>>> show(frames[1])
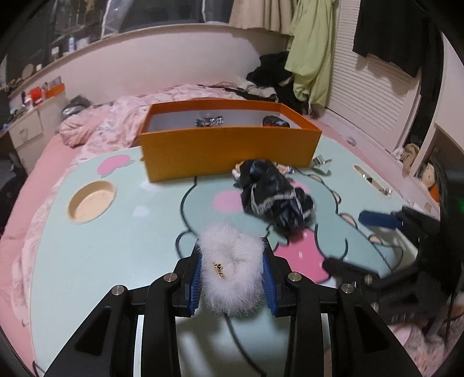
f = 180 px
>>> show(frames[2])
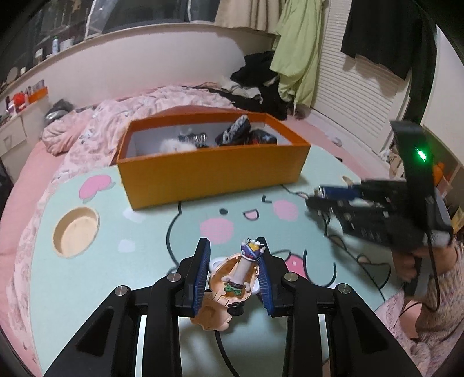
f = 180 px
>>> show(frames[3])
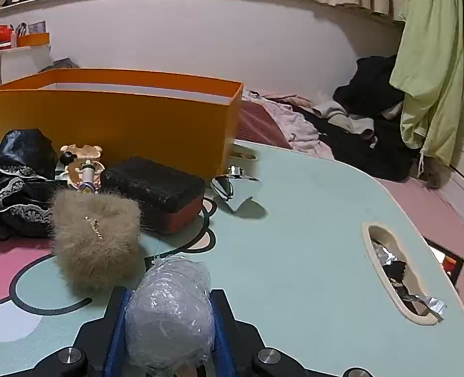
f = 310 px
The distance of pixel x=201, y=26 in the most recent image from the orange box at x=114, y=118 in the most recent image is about 127.4 cm.
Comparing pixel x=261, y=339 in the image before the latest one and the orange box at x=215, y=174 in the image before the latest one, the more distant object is the orange box at x=215, y=174 in the image before the latest one.
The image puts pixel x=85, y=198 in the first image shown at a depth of 18.5 cm.
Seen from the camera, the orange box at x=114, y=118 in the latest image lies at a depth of 21.6 cm.
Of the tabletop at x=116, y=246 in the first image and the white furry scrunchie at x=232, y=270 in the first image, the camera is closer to the white furry scrunchie.
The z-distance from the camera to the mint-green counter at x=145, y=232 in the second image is 17.1 cm.
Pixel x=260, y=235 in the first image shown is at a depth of 16.4 cm.
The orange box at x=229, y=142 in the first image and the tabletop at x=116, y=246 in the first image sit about 16.0 cm from each other.
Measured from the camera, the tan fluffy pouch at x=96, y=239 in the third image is 11.7 cm away.
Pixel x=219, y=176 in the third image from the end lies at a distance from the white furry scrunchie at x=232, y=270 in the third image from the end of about 14.8 cm.
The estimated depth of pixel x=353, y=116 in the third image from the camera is 122.0 cm.
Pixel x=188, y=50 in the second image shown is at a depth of 92.4 cm.
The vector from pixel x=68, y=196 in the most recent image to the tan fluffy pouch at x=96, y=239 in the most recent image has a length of 3.5 cm.
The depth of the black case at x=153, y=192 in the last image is 16.1 cm.
